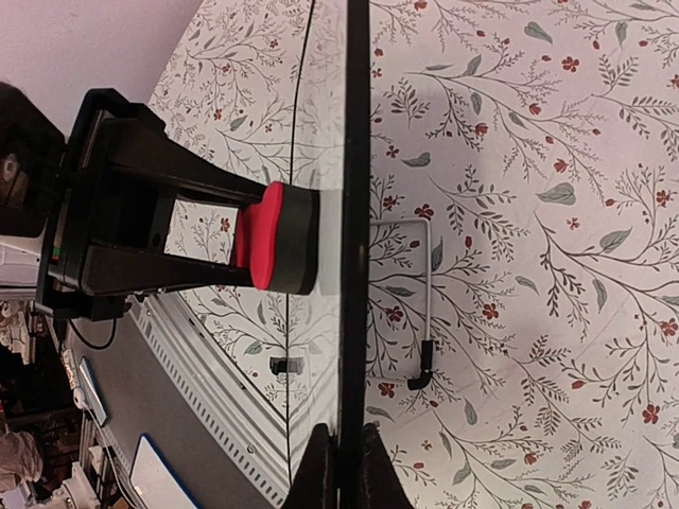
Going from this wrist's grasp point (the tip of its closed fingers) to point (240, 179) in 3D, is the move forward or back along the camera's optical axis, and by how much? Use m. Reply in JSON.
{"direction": "forward", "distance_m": 0.043}

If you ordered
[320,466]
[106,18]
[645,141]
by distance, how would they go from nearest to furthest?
[320,466]
[645,141]
[106,18]

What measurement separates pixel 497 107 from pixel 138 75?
640 mm

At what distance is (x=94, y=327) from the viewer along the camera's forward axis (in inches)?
25.73

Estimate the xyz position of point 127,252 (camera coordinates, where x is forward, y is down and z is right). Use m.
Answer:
(0.120, 0.000, -0.081)

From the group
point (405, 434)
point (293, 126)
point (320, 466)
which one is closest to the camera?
point (320, 466)

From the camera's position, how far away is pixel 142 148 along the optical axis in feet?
0.406

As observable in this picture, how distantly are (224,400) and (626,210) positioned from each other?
19.49 inches

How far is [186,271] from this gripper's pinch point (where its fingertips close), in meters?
0.083

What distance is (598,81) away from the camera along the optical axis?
23.8 centimetres

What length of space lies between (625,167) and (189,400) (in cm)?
59.6

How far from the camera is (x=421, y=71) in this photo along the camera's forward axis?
0.323m

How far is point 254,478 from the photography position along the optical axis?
41.0 centimetres

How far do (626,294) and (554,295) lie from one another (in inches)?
2.53

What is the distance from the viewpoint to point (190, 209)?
483 millimetres

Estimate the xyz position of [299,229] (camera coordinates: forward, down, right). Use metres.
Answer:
(0.120, -0.008, -0.014)

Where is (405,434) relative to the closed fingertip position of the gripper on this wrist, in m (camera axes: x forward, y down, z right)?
(0.222, 0.123, 0.061)

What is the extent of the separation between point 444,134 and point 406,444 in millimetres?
297

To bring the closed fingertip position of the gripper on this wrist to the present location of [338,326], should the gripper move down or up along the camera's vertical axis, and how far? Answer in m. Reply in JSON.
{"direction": "up", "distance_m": 0.037}

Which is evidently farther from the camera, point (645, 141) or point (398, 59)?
point (398, 59)

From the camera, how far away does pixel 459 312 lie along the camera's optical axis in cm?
29.9

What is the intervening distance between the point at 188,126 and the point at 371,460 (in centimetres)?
54.9

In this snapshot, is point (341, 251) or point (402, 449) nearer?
point (341, 251)

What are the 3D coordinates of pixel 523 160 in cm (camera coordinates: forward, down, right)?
(27.5, -7.8, 15.5)

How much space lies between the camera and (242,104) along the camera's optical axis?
17.45 inches

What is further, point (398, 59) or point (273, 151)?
point (273, 151)

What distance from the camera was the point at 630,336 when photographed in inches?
8.81
